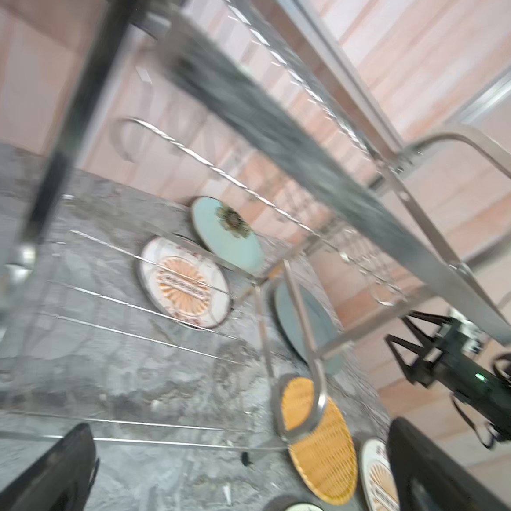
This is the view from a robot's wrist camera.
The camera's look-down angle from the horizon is 27°.
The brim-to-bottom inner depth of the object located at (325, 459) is 0.012 metres.
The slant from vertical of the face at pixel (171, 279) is 89°.
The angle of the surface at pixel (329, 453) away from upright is 84°.
